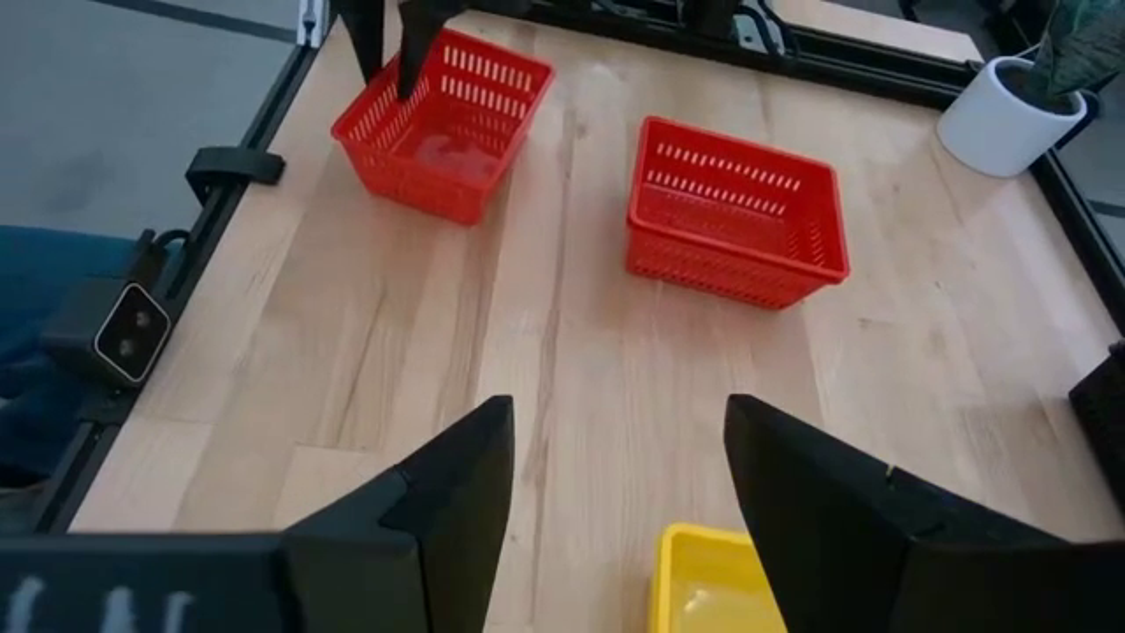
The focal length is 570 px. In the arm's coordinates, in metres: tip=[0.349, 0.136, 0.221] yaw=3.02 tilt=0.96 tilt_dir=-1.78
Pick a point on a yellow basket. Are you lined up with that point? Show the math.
Yellow basket: at (712, 596)
Spot straight below the gripper: (533, 599)
Gap right in the picture ≈ 0.095 m
Gap up in the picture ≈ 0.003 m
Picture right, in the arm's axes = (cos(yaw), sin(yaw)) = (cos(3.02), sin(3.02)) = (-0.993, 0.121)
Picture up, in the arm's axes = (-sin(yaw), cos(yaw)) = (-0.121, -0.993)
Move = gap right * picture right + gap up * picture up = 0.095 * (-0.993, 0.121) + 0.003 * (-0.121, -0.993) = (-0.095, 0.009) m
Target = tip + move = (0.349, 0.136) + (-0.095, 0.009) = (0.254, 0.145) m
Length of the move = sqrt((-0.095)^2 + 0.009^2) = 0.095 m
Lined up (within 0.02 m)? 0.095 >= 0.02, so no
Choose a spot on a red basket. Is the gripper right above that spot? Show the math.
Red basket: at (735, 227)
Spot straight below the gripper: (533, 599)
Gap right in the picture ≈ 0.155 m
Gap up in the picture ≈ 0.274 m
Picture right, in the arm's axes = (cos(yaw), sin(yaw)) = (cos(3.02), sin(3.02)) = (-0.993, 0.121)
Picture up, in the arm's axes = (-sin(yaw), cos(yaw)) = (-0.121, -0.993)
Move = gap right * picture right + gap up * picture up = 0.155 * (-0.993, 0.121) + 0.274 * (-0.121, -0.993) = (-0.187, -0.253) m
Target = tip + move = (0.349, 0.136) + (-0.187, -0.253) = (0.162, -0.117) m
Length of the move = sqrt((-0.187)^2 + (-0.253)^2) = 0.315 m
Lined up (within 0.02 m)? 0.315 >= 0.02, so no
